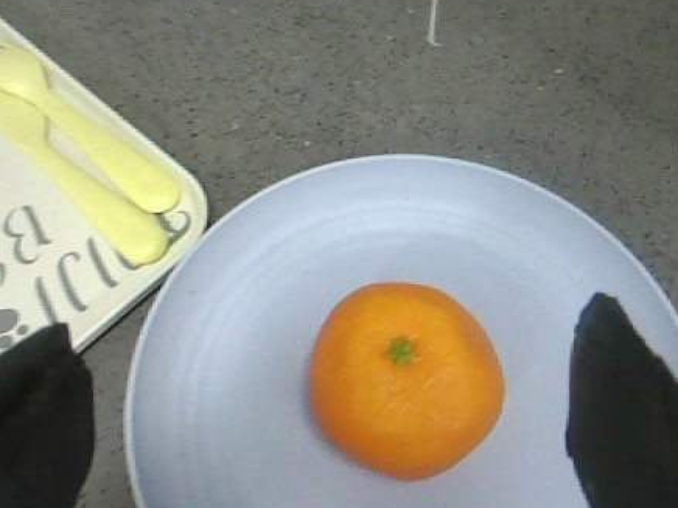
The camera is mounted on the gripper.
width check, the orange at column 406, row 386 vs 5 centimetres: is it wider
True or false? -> true
